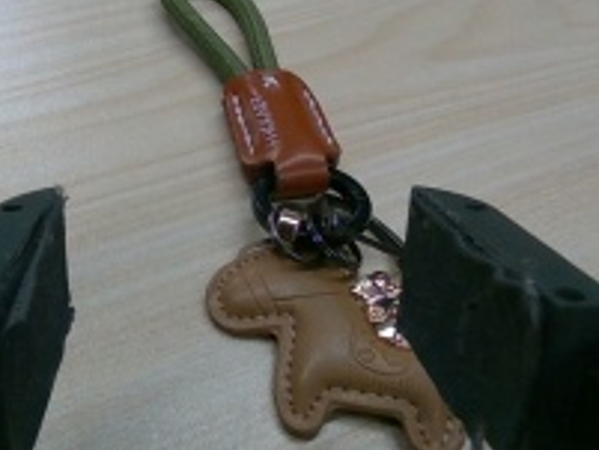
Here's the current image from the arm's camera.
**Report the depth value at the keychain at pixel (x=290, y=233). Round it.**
around 0.14 m

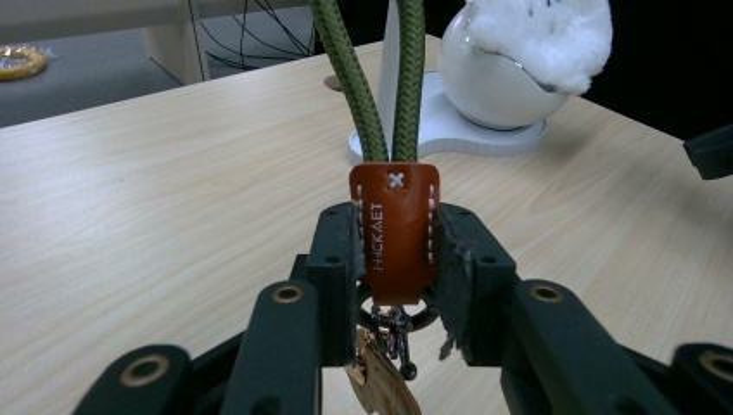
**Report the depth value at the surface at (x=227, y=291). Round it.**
around 0.22 m

